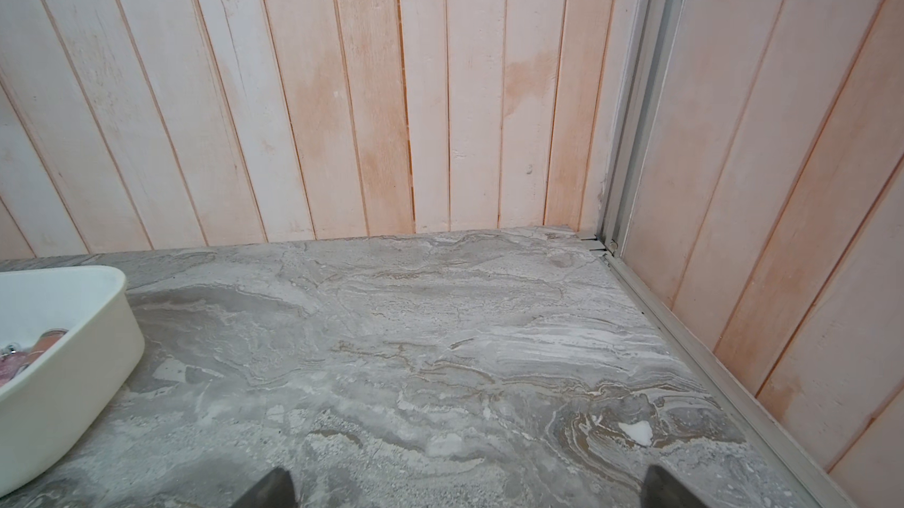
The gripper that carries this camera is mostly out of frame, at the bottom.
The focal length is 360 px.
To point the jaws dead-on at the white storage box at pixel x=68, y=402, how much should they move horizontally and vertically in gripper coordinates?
0.252m left, 0.074m down
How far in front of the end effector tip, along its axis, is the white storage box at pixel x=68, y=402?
Approximately 0.104m
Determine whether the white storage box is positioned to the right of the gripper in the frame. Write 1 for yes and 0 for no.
0
